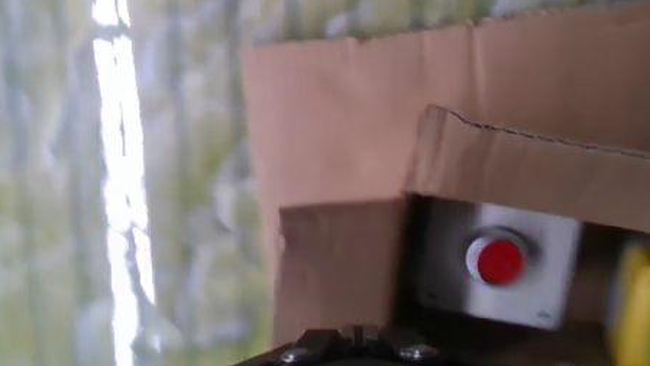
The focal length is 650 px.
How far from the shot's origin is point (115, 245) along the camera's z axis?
47.0cm

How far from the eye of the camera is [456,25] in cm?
38.3

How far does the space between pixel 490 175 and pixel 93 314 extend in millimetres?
347

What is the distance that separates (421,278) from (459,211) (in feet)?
0.131

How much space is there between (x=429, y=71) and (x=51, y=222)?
11.19 inches

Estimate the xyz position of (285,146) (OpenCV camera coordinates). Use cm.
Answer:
(-2.5, -2.3, 41.7)

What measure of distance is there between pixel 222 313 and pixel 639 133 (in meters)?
0.296

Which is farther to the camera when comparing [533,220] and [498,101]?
[498,101]

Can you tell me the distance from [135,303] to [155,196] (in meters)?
0.082

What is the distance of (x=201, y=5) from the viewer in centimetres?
41.6

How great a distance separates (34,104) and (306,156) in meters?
0.193

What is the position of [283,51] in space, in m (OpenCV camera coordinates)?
(-0.026, -0.082, 0.404)

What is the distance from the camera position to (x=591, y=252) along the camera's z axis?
0.387 metres

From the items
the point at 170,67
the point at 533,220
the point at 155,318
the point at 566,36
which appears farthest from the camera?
the point at 155,318

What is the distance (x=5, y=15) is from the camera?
44.7 centimetres

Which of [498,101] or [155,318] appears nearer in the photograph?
[498,101]

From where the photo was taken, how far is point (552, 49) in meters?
0.371

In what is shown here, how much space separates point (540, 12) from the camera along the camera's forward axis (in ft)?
1.212

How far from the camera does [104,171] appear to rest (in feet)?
1.502

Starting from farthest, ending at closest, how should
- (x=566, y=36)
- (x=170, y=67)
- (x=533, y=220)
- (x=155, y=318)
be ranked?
(x=155, y=318)
(x=170, y=67)
(x=566, y=36)
(x=533, y=220)

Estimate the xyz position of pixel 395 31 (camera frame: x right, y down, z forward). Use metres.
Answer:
(0.043, -0.092, 0.392)

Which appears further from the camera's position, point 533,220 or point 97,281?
point 97,281

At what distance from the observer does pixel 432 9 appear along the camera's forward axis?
1.262ft
